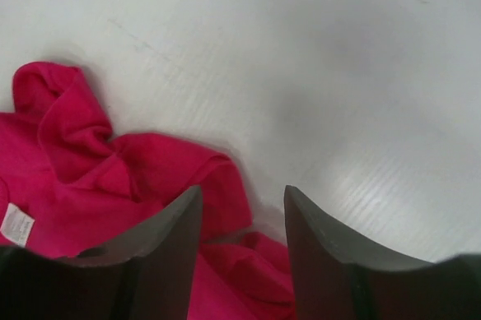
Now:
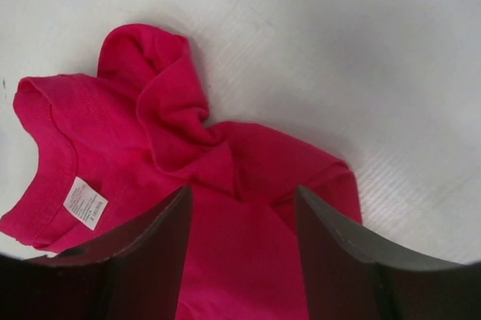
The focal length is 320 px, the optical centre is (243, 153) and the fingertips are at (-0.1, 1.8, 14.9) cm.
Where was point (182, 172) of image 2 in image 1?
[79, 183]
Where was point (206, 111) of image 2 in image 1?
[107, 128]
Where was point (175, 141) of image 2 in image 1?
[74, 157]
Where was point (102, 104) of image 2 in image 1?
[9, 135]
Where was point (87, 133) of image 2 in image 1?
[0, 162]
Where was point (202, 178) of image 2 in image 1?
[104, 186]
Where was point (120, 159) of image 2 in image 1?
[40, 180]
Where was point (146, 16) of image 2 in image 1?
[47, 54]
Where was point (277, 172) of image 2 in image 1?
[171, 172]
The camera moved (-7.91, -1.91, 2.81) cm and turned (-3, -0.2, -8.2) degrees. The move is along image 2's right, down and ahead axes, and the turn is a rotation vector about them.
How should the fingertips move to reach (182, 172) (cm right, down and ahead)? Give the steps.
Same point in image 1: (79, 183)
Lens distortion: small
With the camera's turn undone = (79, 183) rotated by (3, 0.2, 8.2) degrees = (79, 143)
Disparity in x = 79 - 182 = -103 px
Pixels from centre = 79 - 243 = -164 px
Depth = (focal length * move right - pixels from centre * move ahead) / disparity = (320 * (-7.91) - (-164) * 2.81) / (-103) = (-2531.2 - (-460.84)) / (-103) = -2070.36 / (-103) = 20.1 cm
Right of the camera = (x - centre x) * depth / focal length = (182 - 243) * 20.1 / 320 = -3.8 cm
Down from the camera = (y - centre y) * depth / focal length = (172 - 153) * 20.1 / 320 = 1.2 cm
From the fingertips = (right, down, depth) - fingertips = (-3.8, 1.2, 20.1) - (-0.1, 1.8, 14.9) = (-3.7, -0.6, 5.2) cm
Between the fingers? no
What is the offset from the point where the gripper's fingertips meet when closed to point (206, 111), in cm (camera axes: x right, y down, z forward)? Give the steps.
Same point in image 1: (107, 128)
Lens distortion: small
With the camera's turn undone = (107, 128) rotated by (3, 0.2, 8.2) degrees = (114, 92)
Disparity in x = 114 - 206 = -92 px
Pixels from centre = 114 - 243 = -129 px
Depth = (focal length * move right - pixels from centre * move ahead) / disparity = (320 * (-7.91) - (-129) * 2.81) / (-92) = (-2531.2 - (-362.49)) / (-92) = -2168.71 / (-92) = 23.6 cm
Right of the camera = (x - centre x) * depth / focal length = (206 - 243) * 23.6 / 320 = -2.7 cm
Down from the camera = (y - centre y) * depth / focal length = (111 - 153) * 23.6 / 320 = -3.1 cm
From the fingertips = (right, down, depth) - fingertips = (-2.7, -3.1, 23.6) - (-0.1, 1.8, 14.9) = (-2.6, -4.9, 8.7) cm
Between the fingers? no
